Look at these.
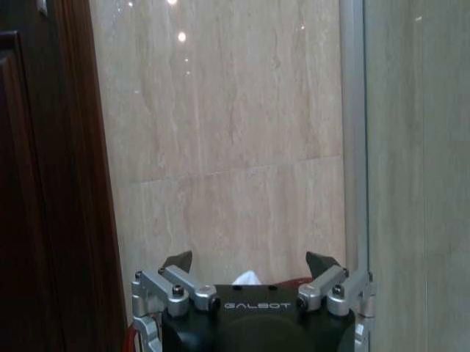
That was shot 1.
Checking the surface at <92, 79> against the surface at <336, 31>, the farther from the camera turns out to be the surface at <336, 31>.
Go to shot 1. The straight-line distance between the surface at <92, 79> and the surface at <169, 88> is 13.3 centimetres.
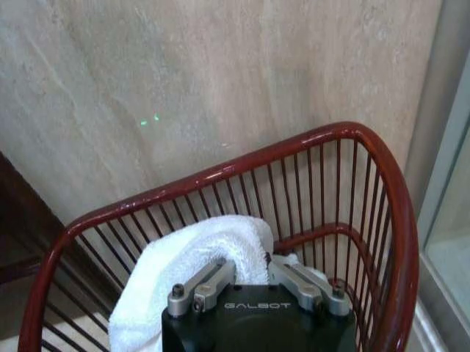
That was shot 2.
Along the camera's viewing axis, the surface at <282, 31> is 23.6 centimetres out.
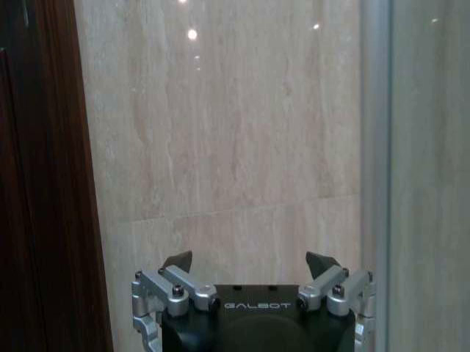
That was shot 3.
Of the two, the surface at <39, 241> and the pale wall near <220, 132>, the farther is the surface at <39, 241>.
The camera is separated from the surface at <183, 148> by 40.9 centimetres.
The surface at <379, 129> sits 40.2 centimetres from the camera.
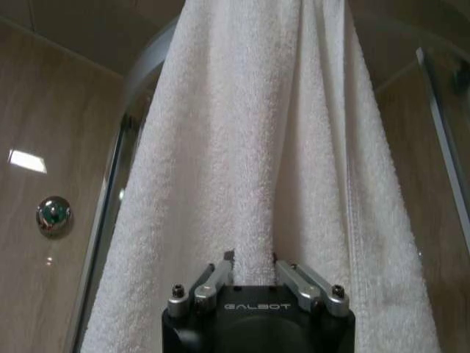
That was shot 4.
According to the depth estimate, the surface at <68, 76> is 83.0 centimetres from the camera.
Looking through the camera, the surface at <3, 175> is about 69.8 centimetres away.
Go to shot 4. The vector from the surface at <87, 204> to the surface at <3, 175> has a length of 22.6 centimetres.
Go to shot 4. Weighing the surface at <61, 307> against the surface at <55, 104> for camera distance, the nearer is the surface at <61, 307>.
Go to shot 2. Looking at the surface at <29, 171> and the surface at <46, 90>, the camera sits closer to the surface at <46, 90>.
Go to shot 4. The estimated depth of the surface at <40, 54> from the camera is 81.1 centimetres.
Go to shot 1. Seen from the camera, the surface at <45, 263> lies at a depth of 55.4 centimetres.
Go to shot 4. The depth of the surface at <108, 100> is 86.7 centimetres.
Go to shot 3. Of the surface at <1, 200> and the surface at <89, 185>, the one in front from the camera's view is the surface at <89, 185>.
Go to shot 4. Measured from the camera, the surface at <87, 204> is 75.9 centimetres away.
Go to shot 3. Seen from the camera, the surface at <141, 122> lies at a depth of 40.0 centimetres.
